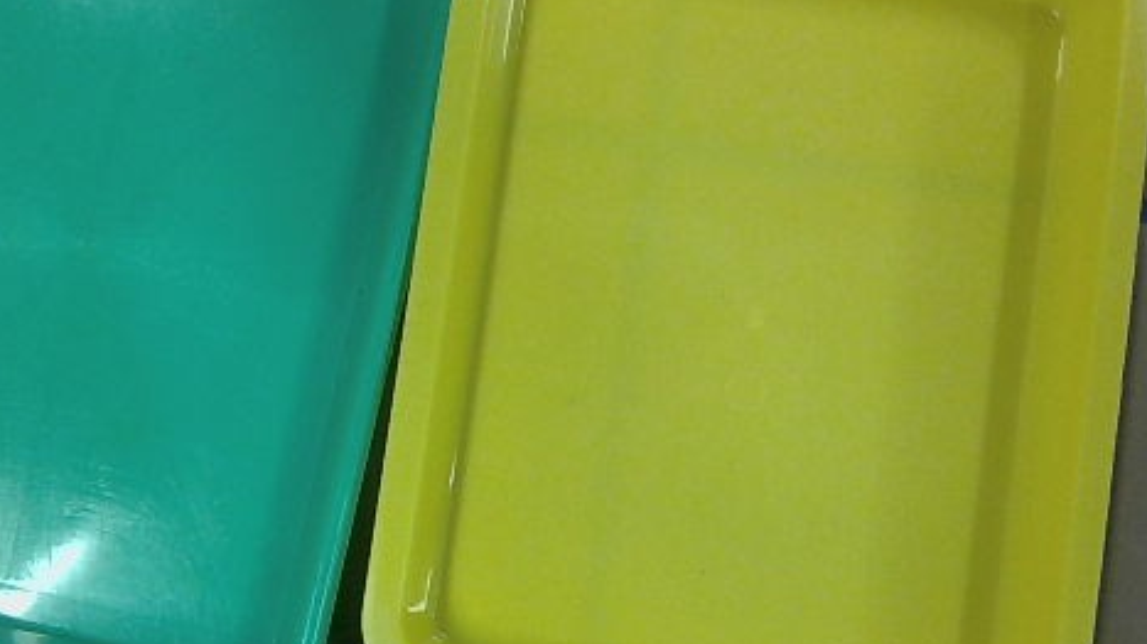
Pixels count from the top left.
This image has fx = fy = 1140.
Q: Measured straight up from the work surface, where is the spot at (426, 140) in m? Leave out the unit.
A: 0.026
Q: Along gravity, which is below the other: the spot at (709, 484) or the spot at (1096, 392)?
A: spot at (709, 484)
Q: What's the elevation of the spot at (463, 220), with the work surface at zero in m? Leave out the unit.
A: 0.024
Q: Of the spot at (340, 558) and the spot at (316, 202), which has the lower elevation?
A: spot at (316, 202)
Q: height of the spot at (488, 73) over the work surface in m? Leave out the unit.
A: 0.018
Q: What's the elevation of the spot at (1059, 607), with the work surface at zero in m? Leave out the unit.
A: 0.028
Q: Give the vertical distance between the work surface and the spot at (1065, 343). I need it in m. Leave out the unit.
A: 0.018
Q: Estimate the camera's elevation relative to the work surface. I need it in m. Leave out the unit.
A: 0.440
